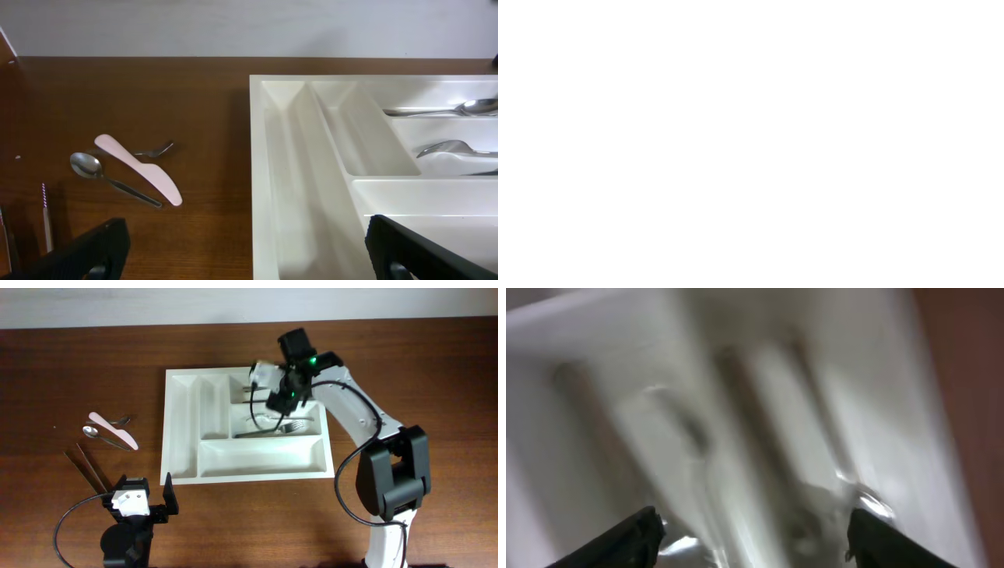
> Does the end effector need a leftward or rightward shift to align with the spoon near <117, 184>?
left
